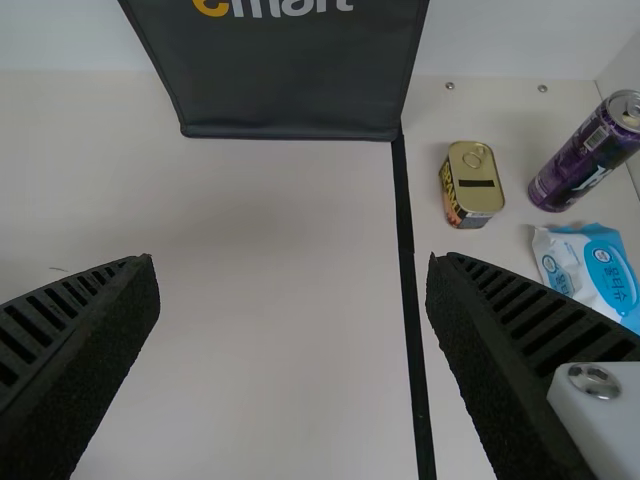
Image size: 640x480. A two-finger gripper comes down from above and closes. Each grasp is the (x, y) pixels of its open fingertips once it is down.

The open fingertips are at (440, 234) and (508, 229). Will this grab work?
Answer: No

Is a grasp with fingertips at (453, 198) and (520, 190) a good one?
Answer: No

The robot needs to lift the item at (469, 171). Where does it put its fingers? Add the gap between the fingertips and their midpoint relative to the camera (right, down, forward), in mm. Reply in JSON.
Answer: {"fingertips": [[437, 211], [505, 213]], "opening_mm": 84, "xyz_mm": [183, -33, 477]}

